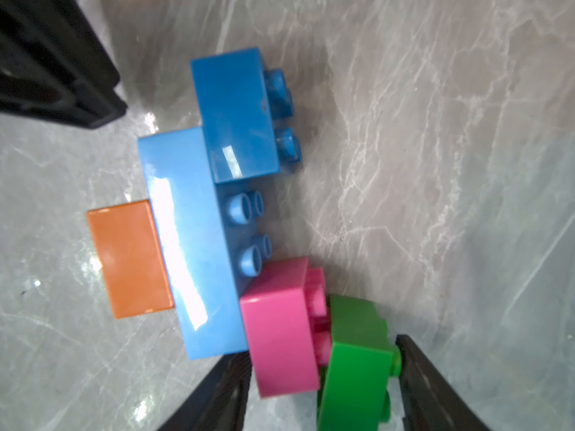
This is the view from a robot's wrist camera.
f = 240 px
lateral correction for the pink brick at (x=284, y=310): Left 1.2 centimeters
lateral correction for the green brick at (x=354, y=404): Right 0.9 centimeters
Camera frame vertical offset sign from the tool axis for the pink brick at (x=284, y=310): Up
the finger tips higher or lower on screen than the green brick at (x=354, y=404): Higher
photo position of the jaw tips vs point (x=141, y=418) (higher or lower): Higher
